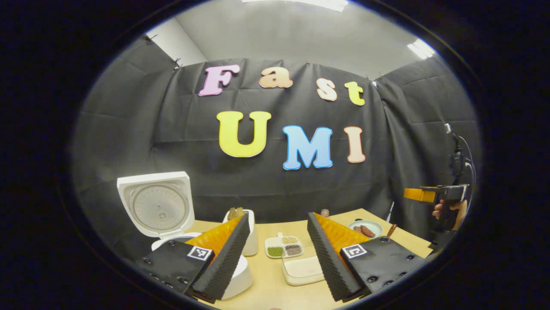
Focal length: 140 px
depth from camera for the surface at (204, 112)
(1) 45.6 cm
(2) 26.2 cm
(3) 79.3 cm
3
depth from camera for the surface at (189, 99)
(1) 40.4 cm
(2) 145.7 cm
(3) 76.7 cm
3
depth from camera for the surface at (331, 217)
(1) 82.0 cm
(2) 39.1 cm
1
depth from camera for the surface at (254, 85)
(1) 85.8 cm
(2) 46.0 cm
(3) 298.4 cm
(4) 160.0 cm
1
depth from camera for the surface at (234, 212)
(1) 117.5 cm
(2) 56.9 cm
2
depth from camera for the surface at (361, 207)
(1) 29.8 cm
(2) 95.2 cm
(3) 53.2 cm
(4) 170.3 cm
2
